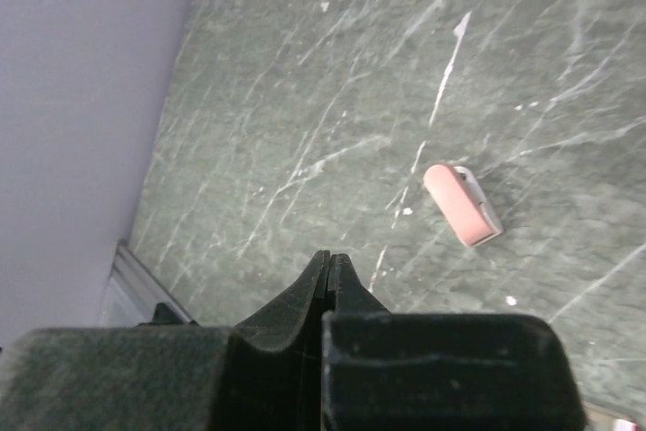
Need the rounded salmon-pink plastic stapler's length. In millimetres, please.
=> 65
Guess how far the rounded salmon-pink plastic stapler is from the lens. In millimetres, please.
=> 278
